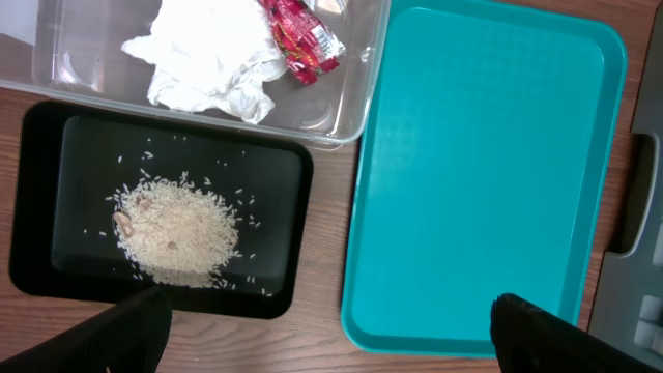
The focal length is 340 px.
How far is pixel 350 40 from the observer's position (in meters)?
0.364

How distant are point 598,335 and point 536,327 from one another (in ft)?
1.590

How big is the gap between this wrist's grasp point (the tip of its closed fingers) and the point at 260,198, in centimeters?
29.2

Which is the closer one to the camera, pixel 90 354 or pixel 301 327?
pixel 90 354

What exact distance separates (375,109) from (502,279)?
264 millimetres

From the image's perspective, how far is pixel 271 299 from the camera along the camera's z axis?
1.265ft

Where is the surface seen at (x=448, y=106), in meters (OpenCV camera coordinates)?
(0.134, -0.095, 0.391)

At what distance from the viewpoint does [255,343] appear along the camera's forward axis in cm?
39.3

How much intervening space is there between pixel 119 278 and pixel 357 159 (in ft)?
0.967

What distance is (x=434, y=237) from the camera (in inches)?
15.89

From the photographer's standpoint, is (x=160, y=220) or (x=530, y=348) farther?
(x=160, y=220)

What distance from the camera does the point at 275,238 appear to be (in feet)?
1.255

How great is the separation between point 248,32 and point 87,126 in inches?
7.67

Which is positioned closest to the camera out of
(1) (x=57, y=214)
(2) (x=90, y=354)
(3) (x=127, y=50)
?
(2) (x=90, y=354)

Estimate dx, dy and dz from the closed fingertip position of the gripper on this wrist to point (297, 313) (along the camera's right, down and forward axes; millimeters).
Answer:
(-41, 114, 300)

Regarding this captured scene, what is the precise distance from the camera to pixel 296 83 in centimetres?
36.4

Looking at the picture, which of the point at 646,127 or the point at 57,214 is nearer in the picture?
the point at 57,214

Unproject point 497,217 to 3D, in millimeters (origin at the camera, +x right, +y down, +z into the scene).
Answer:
(201, 36, 409)

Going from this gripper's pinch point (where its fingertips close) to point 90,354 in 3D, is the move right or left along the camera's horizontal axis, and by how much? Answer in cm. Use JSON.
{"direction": "left", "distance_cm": 4.6}

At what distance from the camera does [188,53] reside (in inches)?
13.05

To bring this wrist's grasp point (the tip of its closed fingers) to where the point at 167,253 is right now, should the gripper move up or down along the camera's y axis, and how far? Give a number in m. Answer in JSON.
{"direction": "down", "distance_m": 0.039}

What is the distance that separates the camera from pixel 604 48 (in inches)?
15.83

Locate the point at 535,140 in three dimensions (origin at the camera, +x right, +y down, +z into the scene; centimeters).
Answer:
(24.5, -5.7, 40.6)

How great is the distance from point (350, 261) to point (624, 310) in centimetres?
33.7

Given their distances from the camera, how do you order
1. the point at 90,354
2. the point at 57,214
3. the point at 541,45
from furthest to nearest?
the point at 541,45 > the point at 57,214 > the point at 90,354

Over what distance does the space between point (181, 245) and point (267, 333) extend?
142 mm

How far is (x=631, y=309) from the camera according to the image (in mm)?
395
